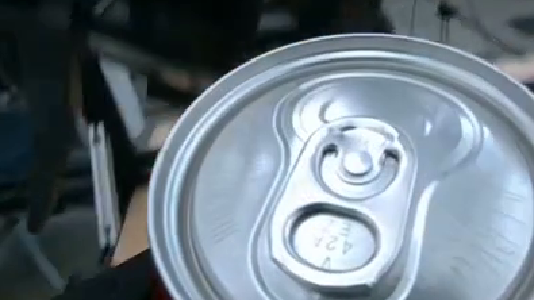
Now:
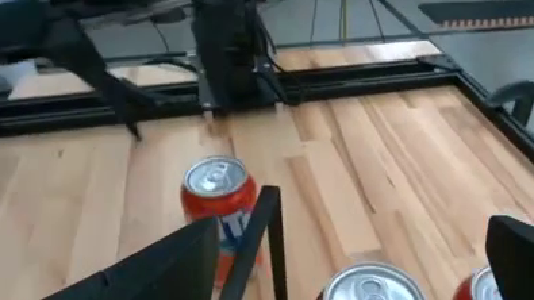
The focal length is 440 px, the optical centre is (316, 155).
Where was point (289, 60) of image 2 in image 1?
hidden
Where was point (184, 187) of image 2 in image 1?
hidden
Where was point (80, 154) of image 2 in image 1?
hidden
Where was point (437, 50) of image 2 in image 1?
out of view
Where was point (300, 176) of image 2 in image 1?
hidden
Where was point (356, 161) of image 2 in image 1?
hidden
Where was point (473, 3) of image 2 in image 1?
out of view
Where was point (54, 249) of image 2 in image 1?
hidden
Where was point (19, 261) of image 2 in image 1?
out of view
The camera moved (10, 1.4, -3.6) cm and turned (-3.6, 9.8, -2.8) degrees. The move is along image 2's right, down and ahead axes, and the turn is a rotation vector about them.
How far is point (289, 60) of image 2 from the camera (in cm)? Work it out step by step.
In image 1: hidden, so can't triangulate
Depth by eye: about 79.3 cm
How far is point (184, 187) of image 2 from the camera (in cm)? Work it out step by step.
In image 1: hidden, so can't triangulate
Depth by eye: about 36.1 cm
